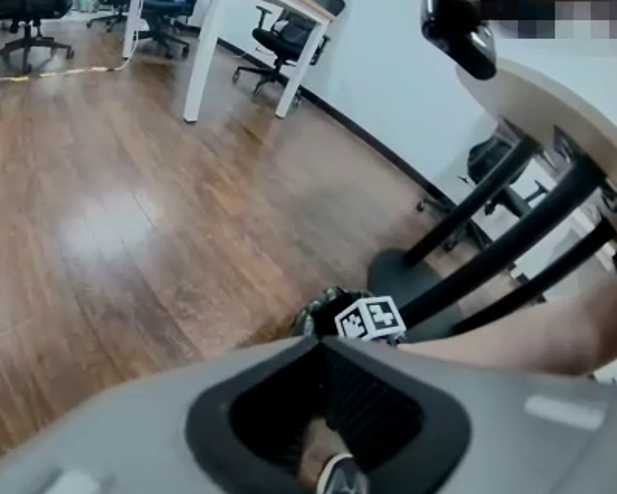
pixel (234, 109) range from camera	120 cm
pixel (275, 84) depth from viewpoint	185 cm
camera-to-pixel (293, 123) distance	143 cm
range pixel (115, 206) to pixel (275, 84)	194 cm
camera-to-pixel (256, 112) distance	130 cm
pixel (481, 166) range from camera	120 cm
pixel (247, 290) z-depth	60 cm
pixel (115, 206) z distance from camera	54 cm
